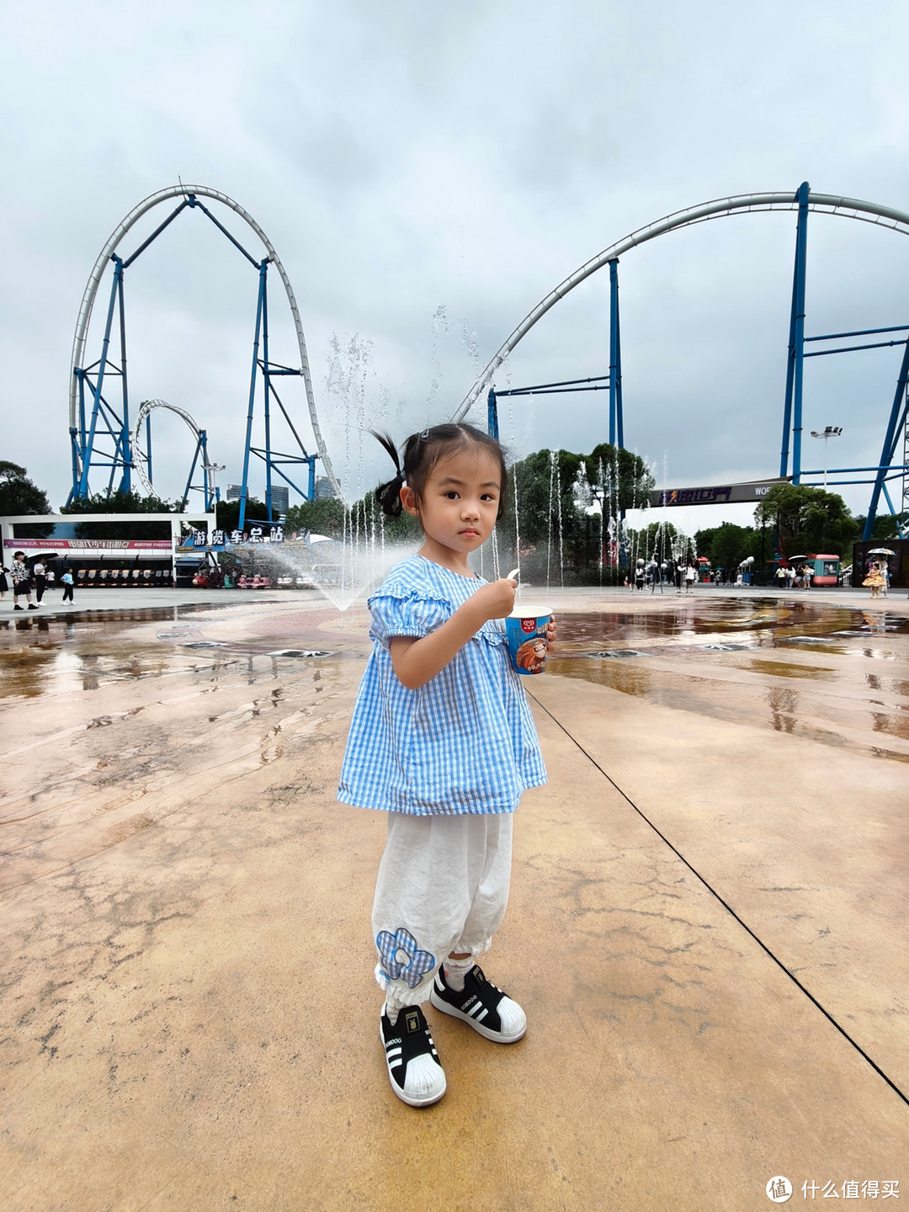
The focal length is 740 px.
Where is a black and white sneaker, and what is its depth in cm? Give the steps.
Location: (412, 1058)
Endpoints: (399, 1011), (426, 1106)
Size in the image = √((426 − 399)² + (1106 − 1011)²) = 99 px
True size ≈ 13.7 cm
Depth = focal length × true size / size in the image = 740 × 13.7 / 99 = 102.4 cm
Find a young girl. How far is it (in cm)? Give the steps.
Location: (440, 754)
Endpoints: (435, 1098), (449, 424)
Size in the image = √((449 − 435)² + (1098 − 424)²) = 674 px
True size ≈ 99.7 cm
Depth = focal length × true size / size in the image = 740 × 99.7 / 674 = 109.5 cm
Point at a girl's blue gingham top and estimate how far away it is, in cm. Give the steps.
Location: (440, 715)
Endpoints: (418, 555), (452, 815)
Size in the image = √((452 − 418)² + (815 − 555)²) = 262 px
True size ≈ 38.6 cm
Depth = focal length × true size / size in the image = 740 × 38.6 / 262 = 109.0 cm
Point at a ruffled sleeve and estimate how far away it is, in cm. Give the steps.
Location: (405, 614)
Endpoints: (372, 617), (451, 611)
Size in the image = √((451 − 372)² + (617 − 611)²) = 79 px
True size ≈ 11.1 cm
Depth = focal length × true size / size in the image = 740 × 11.1 / 79 = 104.0 cm
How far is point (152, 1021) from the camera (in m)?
1.121
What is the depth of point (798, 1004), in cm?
115.5
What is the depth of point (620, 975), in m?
1.224
